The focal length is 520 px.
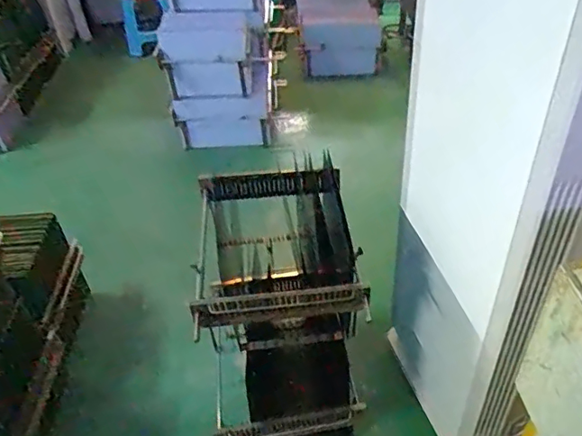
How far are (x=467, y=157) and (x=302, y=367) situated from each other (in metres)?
0.74

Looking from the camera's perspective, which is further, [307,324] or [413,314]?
[413,314]

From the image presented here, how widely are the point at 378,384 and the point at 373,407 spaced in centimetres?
9.5

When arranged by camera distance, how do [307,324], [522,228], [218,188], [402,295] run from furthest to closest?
[402,295], [218,188], [307,324], [522,228]

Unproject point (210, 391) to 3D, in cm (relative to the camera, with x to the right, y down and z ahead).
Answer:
(-25.6, 55.9, 168.8)

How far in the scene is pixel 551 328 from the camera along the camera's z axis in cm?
65.9

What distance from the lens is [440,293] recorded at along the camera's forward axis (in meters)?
1.69

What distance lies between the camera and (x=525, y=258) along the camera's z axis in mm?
981

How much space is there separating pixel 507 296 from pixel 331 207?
0.78 meters

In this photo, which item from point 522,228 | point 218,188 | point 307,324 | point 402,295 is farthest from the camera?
point 402,295

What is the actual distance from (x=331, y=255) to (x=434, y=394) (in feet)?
1.95

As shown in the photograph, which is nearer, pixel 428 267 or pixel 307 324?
pixel 307 324

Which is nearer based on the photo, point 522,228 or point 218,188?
point 522,228

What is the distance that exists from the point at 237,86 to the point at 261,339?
1.81 meters

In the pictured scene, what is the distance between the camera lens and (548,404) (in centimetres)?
68.5

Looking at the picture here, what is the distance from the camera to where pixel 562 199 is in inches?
35.40

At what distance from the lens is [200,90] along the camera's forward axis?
2.88 meters

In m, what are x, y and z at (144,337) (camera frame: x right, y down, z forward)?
(-0.474, 0.398, 1.784)

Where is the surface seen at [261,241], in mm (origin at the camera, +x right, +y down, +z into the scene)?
(-92, 84, 1789)

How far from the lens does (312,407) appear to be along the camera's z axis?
1426 millimetres

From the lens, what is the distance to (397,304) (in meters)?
1.84

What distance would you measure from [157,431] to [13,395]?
17.40 inches

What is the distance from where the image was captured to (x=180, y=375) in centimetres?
172.3
